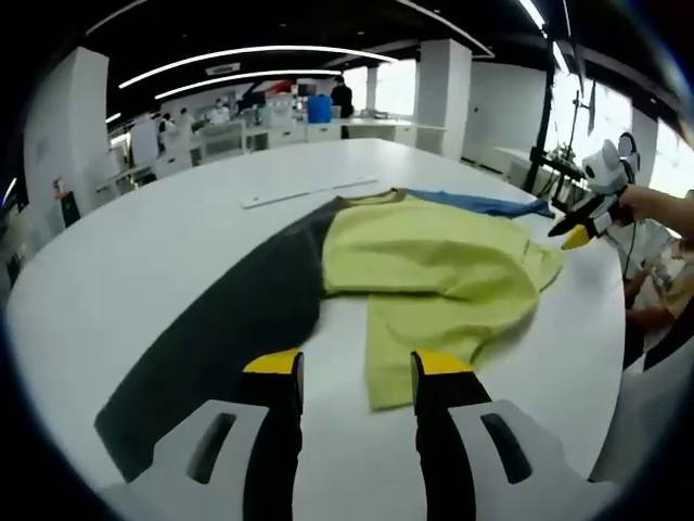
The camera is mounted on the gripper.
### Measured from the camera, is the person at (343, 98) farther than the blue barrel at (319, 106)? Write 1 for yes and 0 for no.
1

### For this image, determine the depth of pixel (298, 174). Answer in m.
0.521

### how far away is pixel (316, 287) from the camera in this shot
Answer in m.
0.222

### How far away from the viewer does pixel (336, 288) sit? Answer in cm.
22.0

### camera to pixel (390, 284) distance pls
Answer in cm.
21.7

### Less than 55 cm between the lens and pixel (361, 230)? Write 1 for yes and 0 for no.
1

